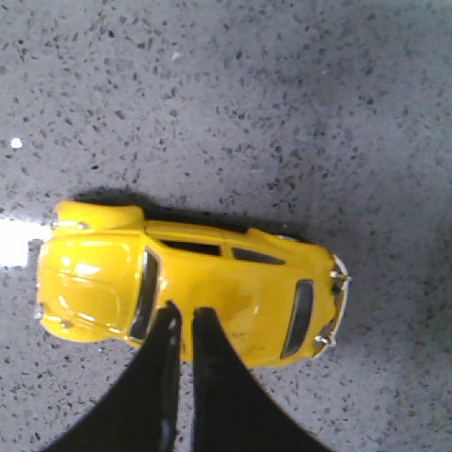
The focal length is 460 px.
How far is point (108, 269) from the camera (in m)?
0.143
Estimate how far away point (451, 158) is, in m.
0.177
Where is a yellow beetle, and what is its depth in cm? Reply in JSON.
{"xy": [112, 264], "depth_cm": 14.2}
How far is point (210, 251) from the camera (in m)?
0.145
